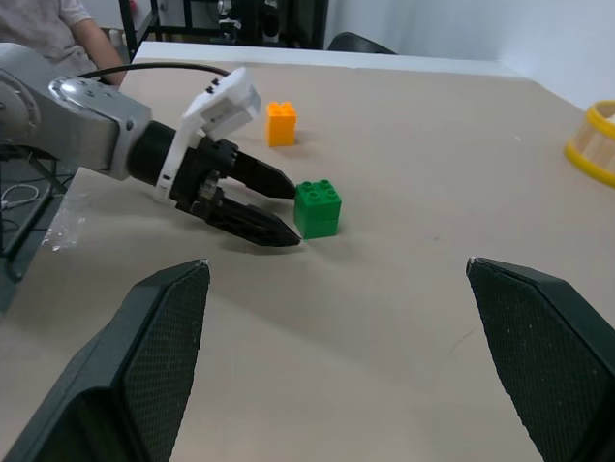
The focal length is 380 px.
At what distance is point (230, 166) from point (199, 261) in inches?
8.26

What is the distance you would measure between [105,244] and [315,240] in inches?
6.65

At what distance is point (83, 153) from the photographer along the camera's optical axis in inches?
10.35

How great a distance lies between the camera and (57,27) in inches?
41.11

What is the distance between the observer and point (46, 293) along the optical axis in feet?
0.850

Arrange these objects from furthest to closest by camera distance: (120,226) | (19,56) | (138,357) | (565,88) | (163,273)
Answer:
(565,88), (120,226), (19,56), (163,273), (138,357)

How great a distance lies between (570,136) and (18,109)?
0.670 metres

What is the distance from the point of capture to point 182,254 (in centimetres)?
30.1

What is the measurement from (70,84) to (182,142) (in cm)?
8.2

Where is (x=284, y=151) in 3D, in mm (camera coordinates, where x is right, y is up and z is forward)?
(-27, 91, 441)

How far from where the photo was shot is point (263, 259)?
1.004 feet

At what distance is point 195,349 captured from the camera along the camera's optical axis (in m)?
0.086

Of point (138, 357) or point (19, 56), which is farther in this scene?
point (19, 56)

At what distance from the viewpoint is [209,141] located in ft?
0.912

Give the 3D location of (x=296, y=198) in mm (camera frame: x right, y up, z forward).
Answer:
(-9, 28, 321)

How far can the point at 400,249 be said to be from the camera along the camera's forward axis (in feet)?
1.082

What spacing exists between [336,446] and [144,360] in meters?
0.171

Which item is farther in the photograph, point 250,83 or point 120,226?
point 120,226

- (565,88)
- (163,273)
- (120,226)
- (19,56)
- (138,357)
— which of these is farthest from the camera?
(565,88)

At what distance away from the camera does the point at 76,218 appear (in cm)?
31.9

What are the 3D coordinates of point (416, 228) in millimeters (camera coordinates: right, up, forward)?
(101, 3, 356)

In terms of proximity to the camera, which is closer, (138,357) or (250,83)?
(138,357)

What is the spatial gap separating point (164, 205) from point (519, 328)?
318mm
